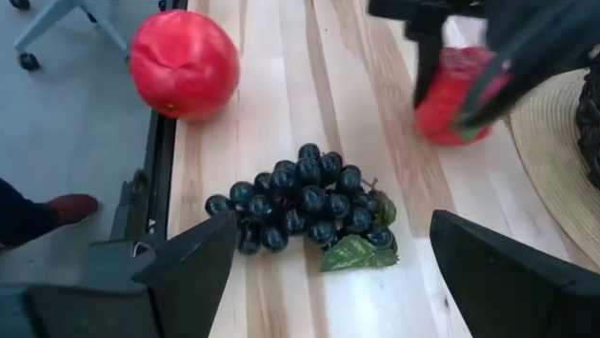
### The point at x=62, y=13 is how far from the camera?
Looks like 128.4 cm.

### The point at x=110, y=103 is how far from the camera?
Looks like 122.9 cm.

### The point at x=151, y=216 is how far from the camera?
Looks like 22.6 cm.

### The point at x=279, y=265 is how far from the camera?
Looks like 22.0 cm.

### The point at x=360, y=119 is how far from the camera?
Looks like 29.1 cm.

### The point at x=457, y=135 is how far from the camera?
Looks like 25.4 cm.

